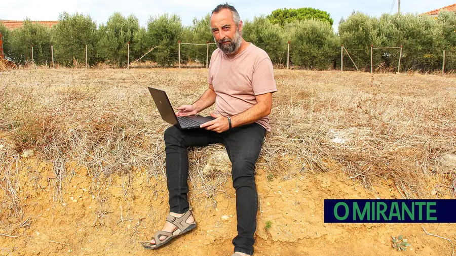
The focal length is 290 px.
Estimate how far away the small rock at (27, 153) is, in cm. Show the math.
Opposite edges: (21, 153), (34, 152)
Physical size: about 12.1 cm
Apparent size = sqrt((34 - 21)^2 + (153 - 152)^2) = 13 px
Distance = focal length * physical size / apparent size = 290 * 12.1 / 13 = 269.9 cm
